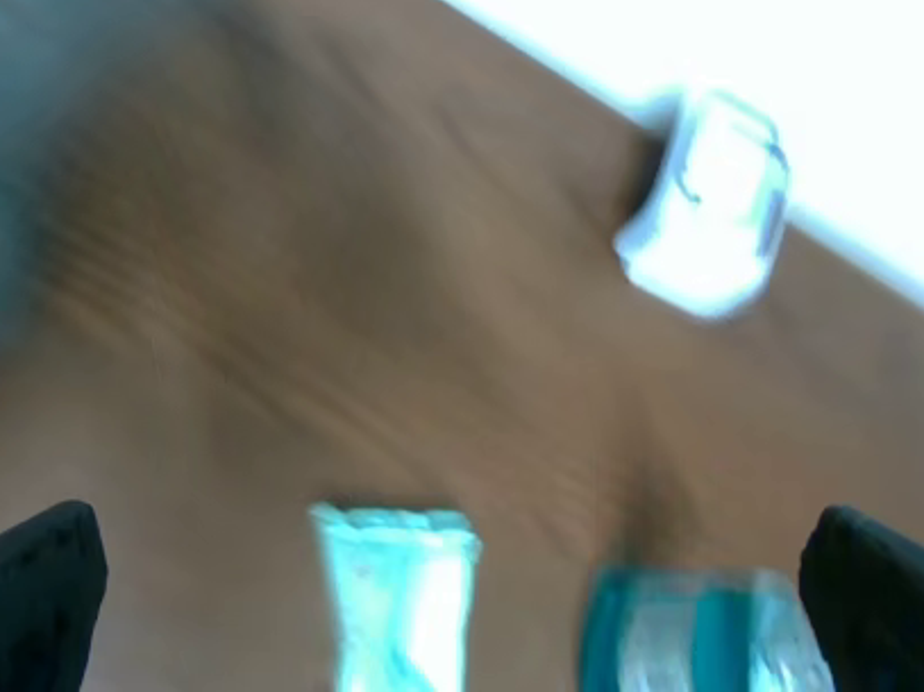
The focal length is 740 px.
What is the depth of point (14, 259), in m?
0.37
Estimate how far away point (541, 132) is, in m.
0.57
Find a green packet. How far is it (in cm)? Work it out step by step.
Location: (400, 554)
Endpoints: (332, 597), (471, 597)
Apparent span = 471 − 332 = 139 px
True span ≈ 7.8 cm
Depth = focal length × true span ÷ apparent span = 740 × 7.8 ÷ 139 = 41.5 cm
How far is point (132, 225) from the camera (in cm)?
41.0
